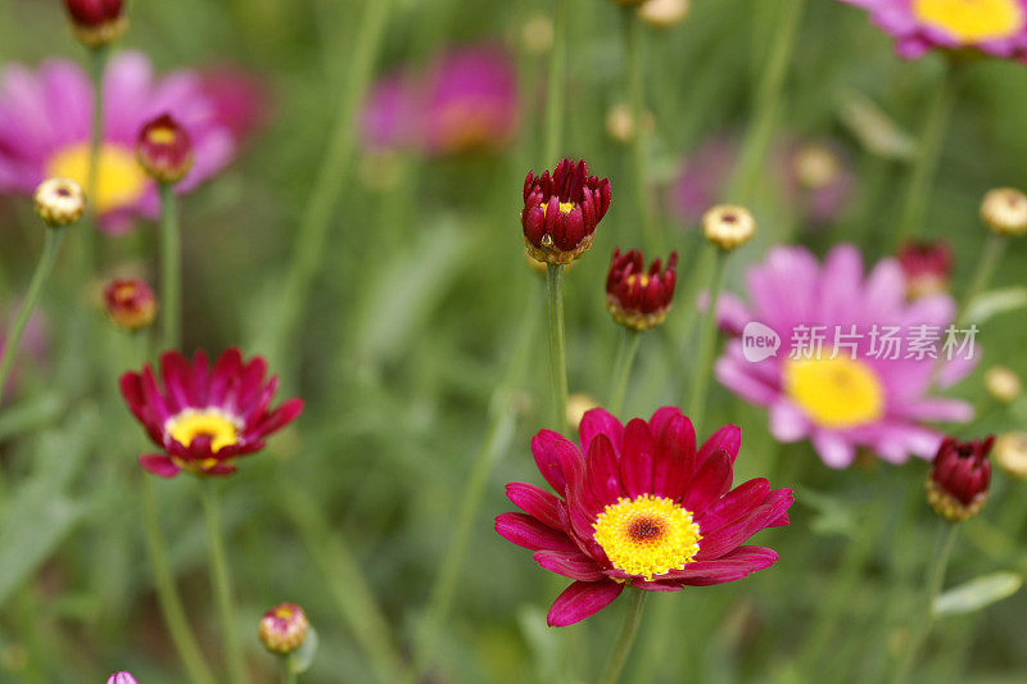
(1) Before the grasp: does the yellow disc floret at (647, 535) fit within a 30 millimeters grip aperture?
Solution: yes
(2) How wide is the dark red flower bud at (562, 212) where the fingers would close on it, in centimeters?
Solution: about 1.6 centimeters
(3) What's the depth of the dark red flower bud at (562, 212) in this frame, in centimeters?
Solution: about 24.7 centimeters
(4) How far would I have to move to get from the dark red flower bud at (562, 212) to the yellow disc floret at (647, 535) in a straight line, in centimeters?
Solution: about 5.1 centimeters
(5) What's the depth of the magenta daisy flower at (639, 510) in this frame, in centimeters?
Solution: about 26.5 centimeters
